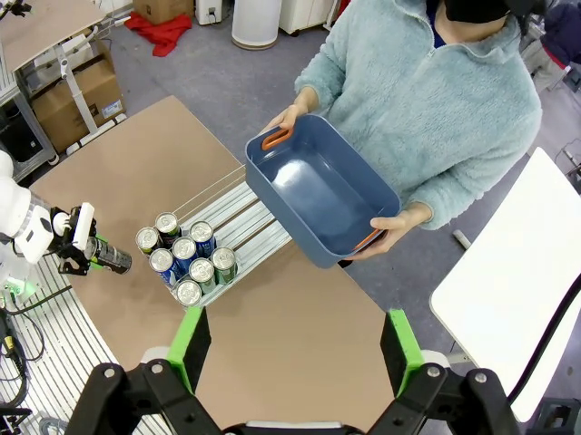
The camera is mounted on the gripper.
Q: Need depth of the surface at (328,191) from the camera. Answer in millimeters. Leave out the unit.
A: 701
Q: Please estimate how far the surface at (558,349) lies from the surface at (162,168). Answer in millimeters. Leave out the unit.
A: 1516
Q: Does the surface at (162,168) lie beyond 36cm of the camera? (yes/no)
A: Yes.
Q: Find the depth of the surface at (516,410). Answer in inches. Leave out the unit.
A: 29.5
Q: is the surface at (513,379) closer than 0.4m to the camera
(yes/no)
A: No.
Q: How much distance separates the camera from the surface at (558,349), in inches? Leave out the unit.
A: 33.5
